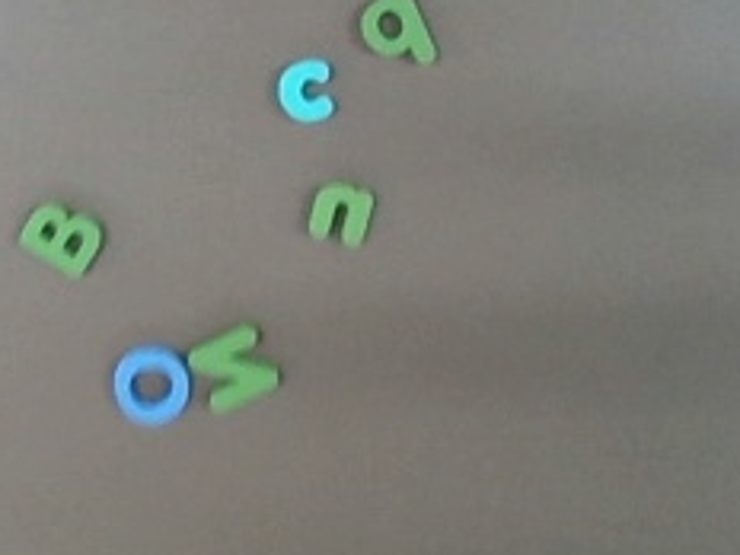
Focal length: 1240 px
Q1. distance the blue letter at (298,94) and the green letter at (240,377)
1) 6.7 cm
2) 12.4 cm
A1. 2

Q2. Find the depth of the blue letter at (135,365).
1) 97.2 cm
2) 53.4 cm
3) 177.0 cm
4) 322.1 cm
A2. 2

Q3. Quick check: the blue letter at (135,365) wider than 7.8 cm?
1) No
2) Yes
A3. 1

